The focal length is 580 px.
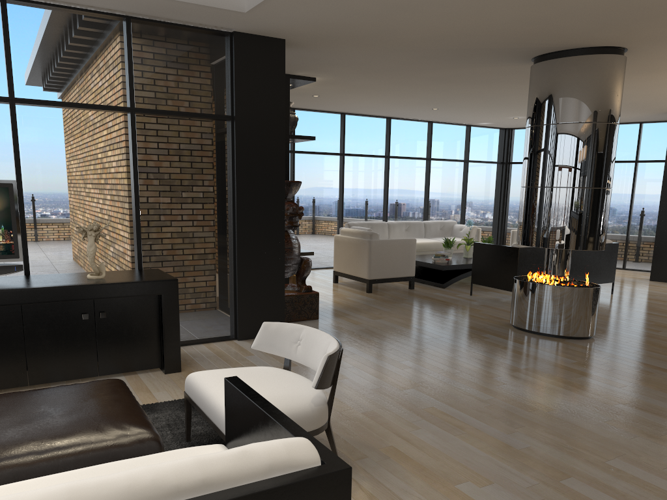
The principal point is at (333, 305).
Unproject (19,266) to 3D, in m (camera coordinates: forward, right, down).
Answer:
(4.08, -2.23, -0.27)

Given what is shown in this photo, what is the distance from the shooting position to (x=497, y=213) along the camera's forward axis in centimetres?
1238

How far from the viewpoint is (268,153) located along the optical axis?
207 inches

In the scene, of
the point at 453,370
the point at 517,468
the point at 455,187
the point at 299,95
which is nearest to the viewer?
the point at 517,468

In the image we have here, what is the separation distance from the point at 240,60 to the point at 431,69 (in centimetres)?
238

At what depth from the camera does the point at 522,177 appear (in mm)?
5925

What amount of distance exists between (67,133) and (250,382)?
113 inches

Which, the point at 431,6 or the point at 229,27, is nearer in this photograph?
the point at 431,6

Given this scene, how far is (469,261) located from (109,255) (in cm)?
582

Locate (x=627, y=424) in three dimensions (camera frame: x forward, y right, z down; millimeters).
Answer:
(3660, 1872, 758)

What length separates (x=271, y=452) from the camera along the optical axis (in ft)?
4.67

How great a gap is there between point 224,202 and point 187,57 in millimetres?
1244

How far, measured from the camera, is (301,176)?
32.6ft

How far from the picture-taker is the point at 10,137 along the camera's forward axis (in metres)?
4.32

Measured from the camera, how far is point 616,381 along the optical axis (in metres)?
4.49

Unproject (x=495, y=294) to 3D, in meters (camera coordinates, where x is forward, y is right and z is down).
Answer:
(8.16, 2.30, -0.15)

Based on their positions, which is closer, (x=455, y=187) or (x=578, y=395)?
(x=578, y=395)

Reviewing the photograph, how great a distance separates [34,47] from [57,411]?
319cm

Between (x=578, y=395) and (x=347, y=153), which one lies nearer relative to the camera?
(x=578, y=395)

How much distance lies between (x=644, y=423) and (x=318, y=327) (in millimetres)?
3221

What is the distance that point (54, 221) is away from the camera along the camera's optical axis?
4571 millimetres

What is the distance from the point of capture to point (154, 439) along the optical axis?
235 cm

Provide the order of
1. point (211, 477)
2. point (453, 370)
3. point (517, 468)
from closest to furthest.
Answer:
point (211, 477)
point (517, 468)
point (453, 370)
